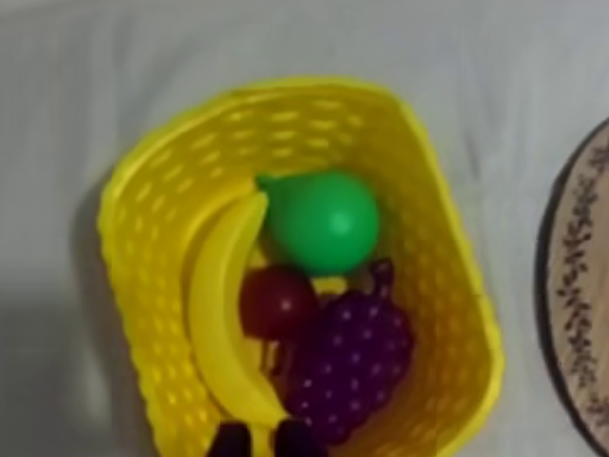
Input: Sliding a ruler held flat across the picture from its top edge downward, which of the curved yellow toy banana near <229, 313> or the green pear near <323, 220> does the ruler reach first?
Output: The green pear
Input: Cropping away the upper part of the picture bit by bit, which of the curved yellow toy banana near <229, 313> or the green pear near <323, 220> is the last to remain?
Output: The curved yellow toy banana
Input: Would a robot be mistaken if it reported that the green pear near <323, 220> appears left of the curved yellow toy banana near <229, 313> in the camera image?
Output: Yes
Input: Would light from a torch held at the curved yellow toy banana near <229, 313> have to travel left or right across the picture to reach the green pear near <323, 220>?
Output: Right
